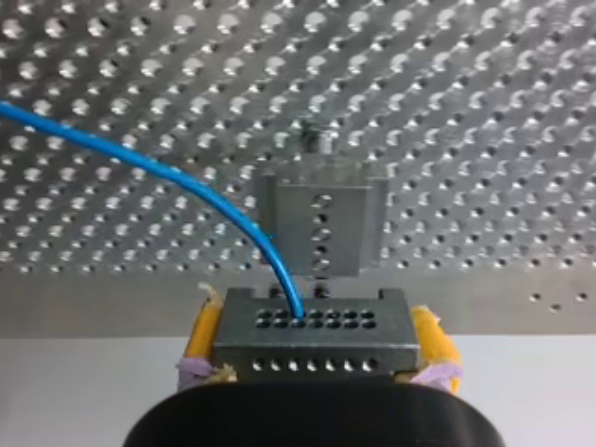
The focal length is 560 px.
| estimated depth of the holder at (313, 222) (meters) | 0.186 |
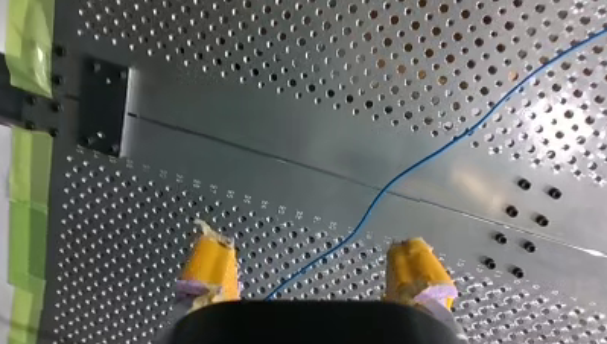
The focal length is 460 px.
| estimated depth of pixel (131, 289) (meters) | 0.564 |
